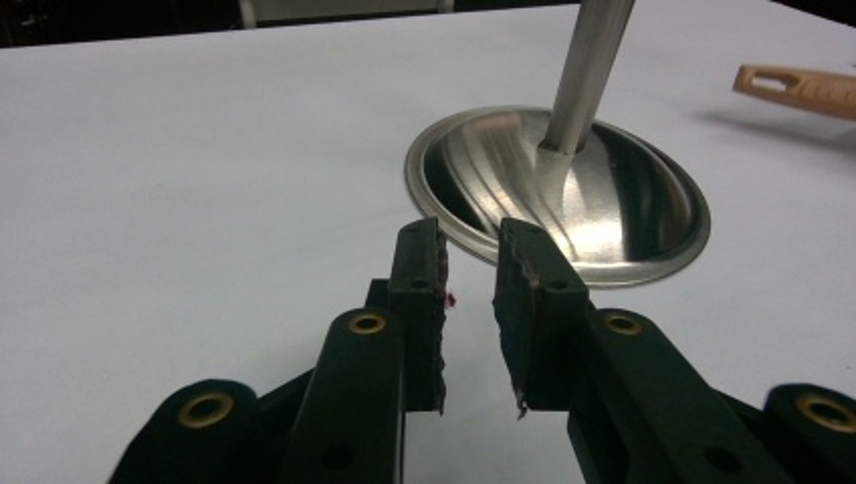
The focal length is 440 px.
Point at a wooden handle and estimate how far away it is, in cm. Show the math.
Pixel: (816, 91)
Edge pixels: (793, 106), (800, 70)
Apparent size = √((800 − 793)² + (106 − 70)²) = 37 px
True size ≈ 2.0 cm
Distance = focal length × true size ÷ apparent size = 440 × 2.0 ÷ 37 = 23.8 cm
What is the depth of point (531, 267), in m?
0.082
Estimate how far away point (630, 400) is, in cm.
5.7
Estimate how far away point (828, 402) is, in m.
0.057
